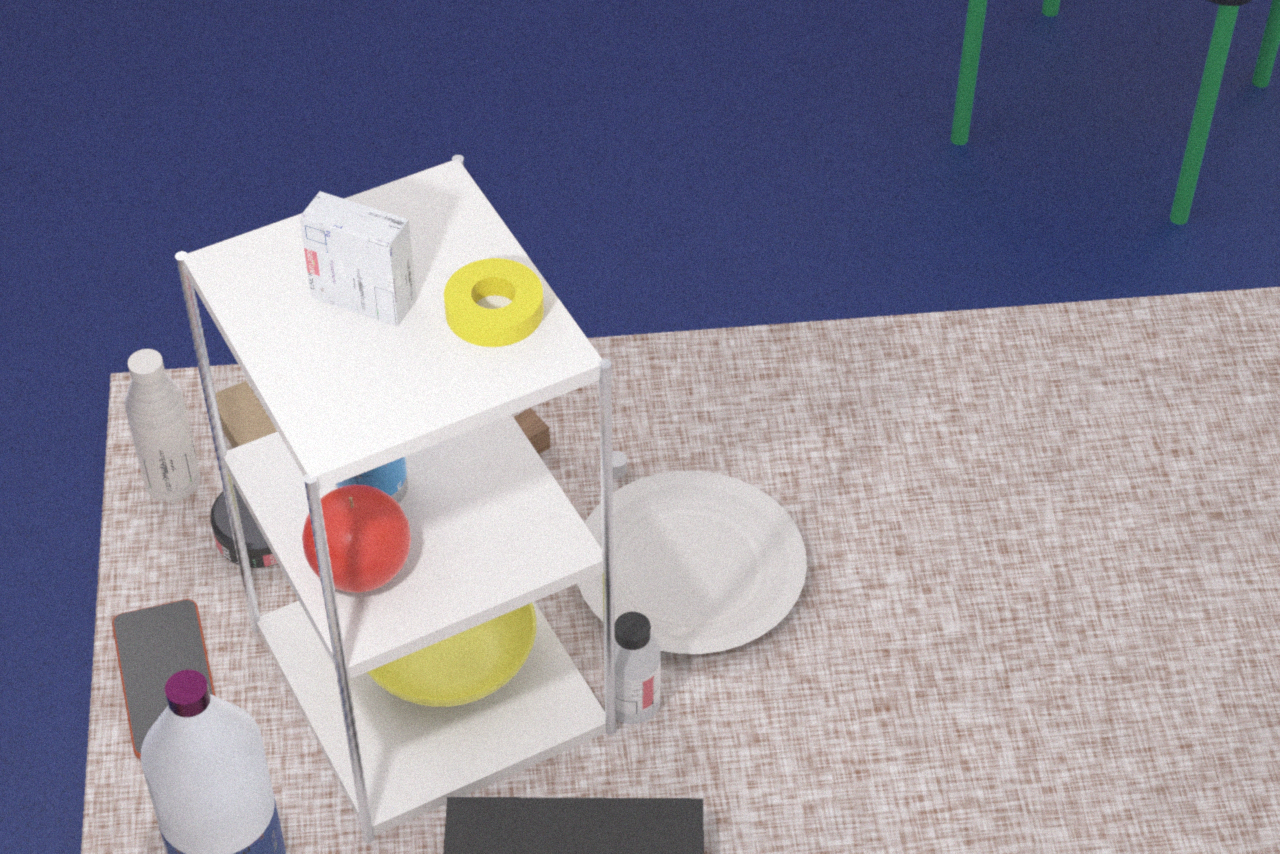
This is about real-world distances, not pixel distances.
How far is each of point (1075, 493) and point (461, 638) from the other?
58.6 cm

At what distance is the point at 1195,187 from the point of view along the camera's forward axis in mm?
3670

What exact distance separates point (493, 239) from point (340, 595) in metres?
0.300

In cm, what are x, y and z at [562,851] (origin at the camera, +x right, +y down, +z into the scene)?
(-6.2, 34.0, 188.3)

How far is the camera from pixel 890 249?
3.681 metres

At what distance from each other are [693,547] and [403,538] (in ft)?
1.387

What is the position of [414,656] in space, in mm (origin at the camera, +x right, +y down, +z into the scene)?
(-194, 198, 2031)

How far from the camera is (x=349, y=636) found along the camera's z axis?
1.775 m

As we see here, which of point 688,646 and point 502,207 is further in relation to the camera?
point 502,207

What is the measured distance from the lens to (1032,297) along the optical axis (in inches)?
142.18

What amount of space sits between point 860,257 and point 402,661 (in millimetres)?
1793

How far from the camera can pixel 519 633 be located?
202.6cm

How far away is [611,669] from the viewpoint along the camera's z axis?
6.326 feet

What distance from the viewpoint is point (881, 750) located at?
1.990 m

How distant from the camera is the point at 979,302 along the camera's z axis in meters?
3.604

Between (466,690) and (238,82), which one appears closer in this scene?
(466,690)

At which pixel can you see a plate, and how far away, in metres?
[700,560], 2.119 metres

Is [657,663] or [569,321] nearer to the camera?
[569,321]
